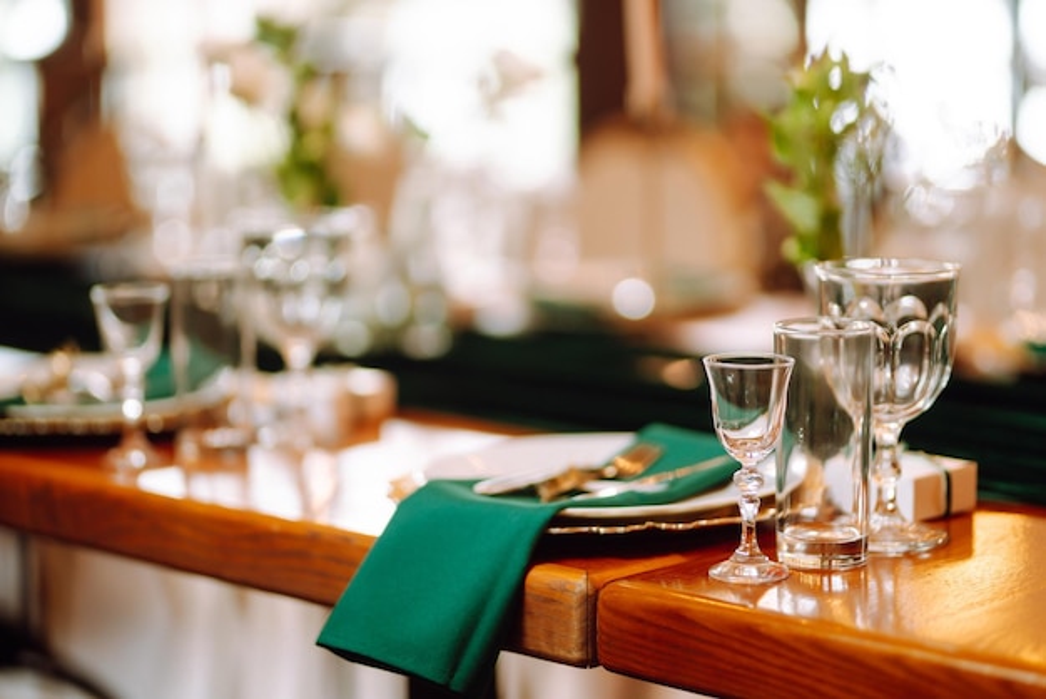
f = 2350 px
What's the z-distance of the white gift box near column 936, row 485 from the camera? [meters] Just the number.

1.57

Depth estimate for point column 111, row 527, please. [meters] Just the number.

1.76

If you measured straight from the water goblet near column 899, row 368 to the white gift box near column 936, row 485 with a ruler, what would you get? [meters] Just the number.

0.11

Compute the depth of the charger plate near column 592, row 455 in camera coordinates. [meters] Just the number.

1.70

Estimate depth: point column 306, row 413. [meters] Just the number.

1.97

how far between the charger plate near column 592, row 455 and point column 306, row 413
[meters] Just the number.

0.35

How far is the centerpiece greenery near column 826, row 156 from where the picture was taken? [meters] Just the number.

1.64

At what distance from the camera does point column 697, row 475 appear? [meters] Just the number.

1.57

